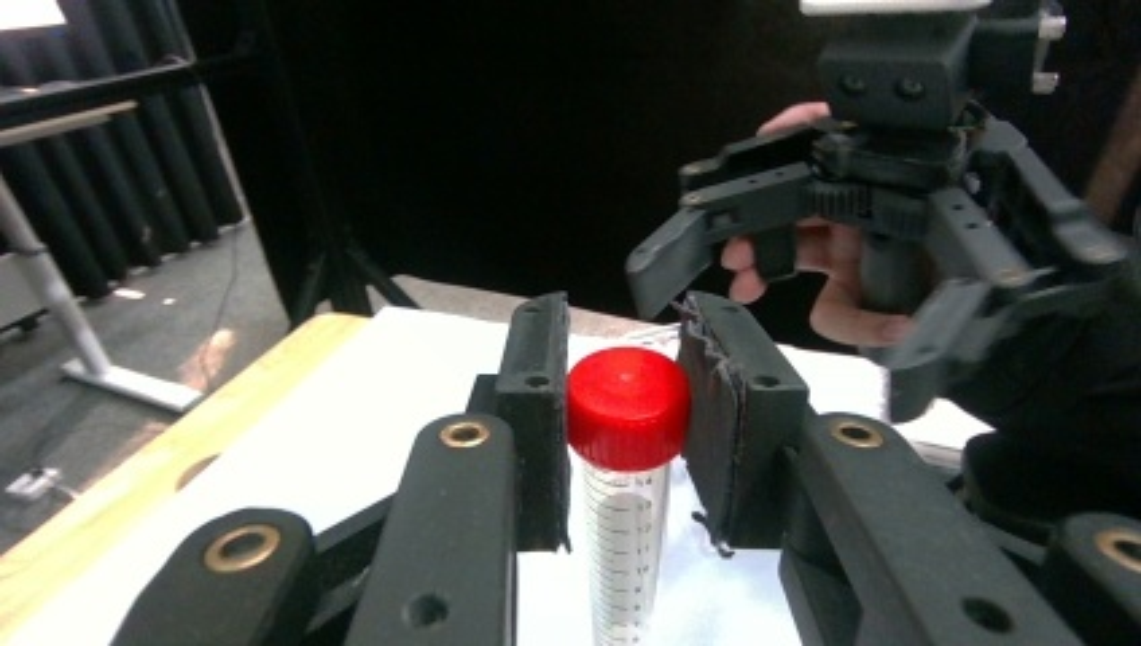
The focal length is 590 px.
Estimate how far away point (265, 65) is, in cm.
125.7
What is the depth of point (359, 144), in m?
1.36
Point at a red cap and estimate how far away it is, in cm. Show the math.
Location: (628, 386)
Endpoints: (628, 348), (628, 469)
Span in pixels = 469 - 348 = 121 px
Actual span ~ 2.0 cm
Depth = focal length * actual span / span in pixels = 590 * 2.0 / 121 = 9.8 cm
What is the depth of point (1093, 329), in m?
0.26
